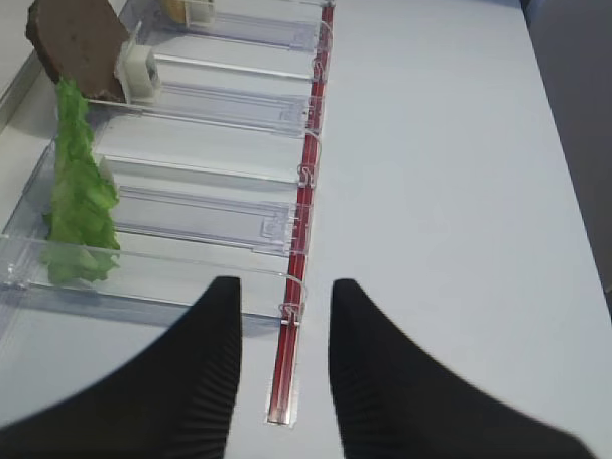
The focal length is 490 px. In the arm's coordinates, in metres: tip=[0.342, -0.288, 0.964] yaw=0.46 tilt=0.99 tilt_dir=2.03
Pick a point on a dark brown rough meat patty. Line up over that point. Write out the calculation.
Dark brown rough meat patty: at (79, 38)
Going straight down, the gripper lands at: (288, 431)
Offset right in the picture ≈ -0.145 m
Offset up in the picture ≈ 0.241 m
Picture right, in the arm's axes = (cos(yaw), sin(yaw)) = (cos(0.46), sin(0.46)) = (0.896, 0.444)
Picture up, in the arm's axes = (-sin(yaw), cos(yaw)) = (-0.444, 0.896)
Move = offset right · picture right + offset up · picture up = -0.145 · (0.896, 0.444) + 0.241 · (-0.444, 0.896) = (-0.237, 0.152) m
New position = tip + move = (0.342, -0.288) + (-0.237, 0.152) = (0.105, -0.136) m
Distance to move = √((-0.237)² + 0.152²) = 0.282 m
Lined up to begin with (within 0.02 m)? 0.282 ≥ 0.02, so no
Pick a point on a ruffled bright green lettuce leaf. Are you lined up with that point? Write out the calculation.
Ruffled bright green lettuce leaf: at (81, 192)
Going straight down, the gripper lands at: (288, 431)
Offset right in the picture ≈ -0.106 m
Offset up in the picture ≈ 0.099 m
Picture right, in the arm's axes = (cos(yaw), sin(yaw)) = (cos(0.46), sin(0.46)) = (0.896, 0.444)
Picture up, in the arm's axes = (-sin(yaw), cos(yaw)) = (-0.444, 0.896)
Move = offset right · picture right + offset up · picture up = -0.106 · (0.896, 0.444) + 0.099 · (-0.444, 0.896) = (-0.139, 0.042) m
New position = tip + move = (0.342, -0.288) + (-0.139, 0.042) = (0.203, -0.246) m
Distance to move = √((-0.139)² + 0.042²) = 0.145 m
Lined up (within 0.02 m)? 0.145 ≥ 0.02, so no
